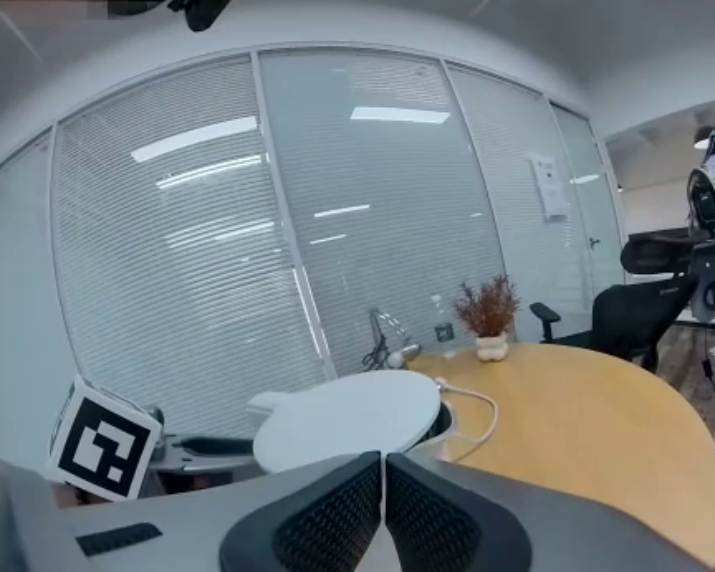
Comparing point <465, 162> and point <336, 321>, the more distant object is point <465, 162>.
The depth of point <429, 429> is 12.1 cm.
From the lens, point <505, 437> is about 34.3 cm away.
